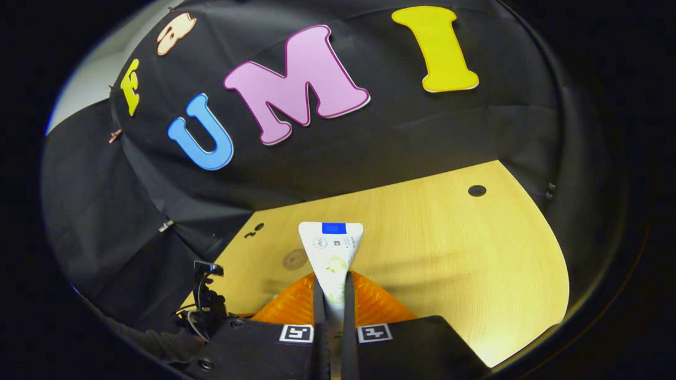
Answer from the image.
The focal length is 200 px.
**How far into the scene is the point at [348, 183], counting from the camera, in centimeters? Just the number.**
69.9

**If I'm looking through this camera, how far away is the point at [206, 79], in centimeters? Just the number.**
43.1

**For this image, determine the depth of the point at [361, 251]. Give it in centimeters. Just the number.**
47.3

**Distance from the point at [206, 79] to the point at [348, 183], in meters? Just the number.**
0.651

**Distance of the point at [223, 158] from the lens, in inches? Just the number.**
25.5

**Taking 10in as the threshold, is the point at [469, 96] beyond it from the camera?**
yes

